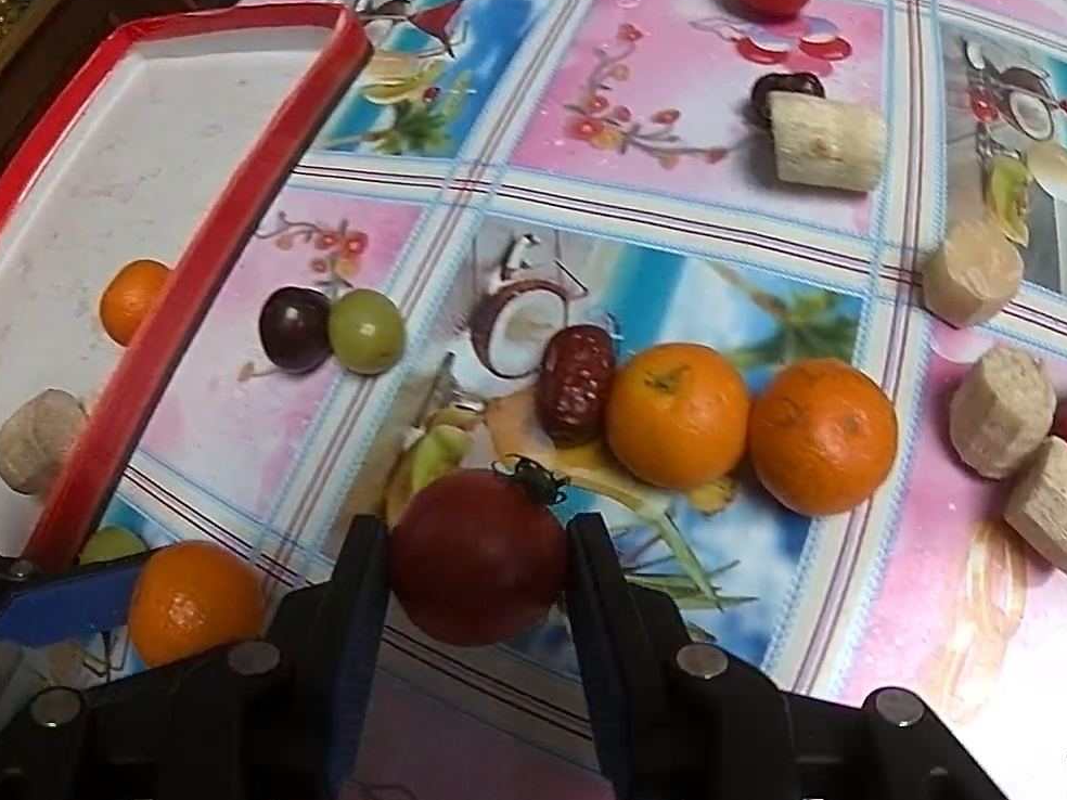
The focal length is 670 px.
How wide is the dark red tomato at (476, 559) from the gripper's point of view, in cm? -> 3.0 centimetres
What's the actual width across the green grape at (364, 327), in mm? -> 23 millimetres
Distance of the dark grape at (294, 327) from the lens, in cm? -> 20.3 centimetres
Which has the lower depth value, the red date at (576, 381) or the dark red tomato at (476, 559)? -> the dark red tomato
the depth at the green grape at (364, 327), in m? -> 0.195 metres
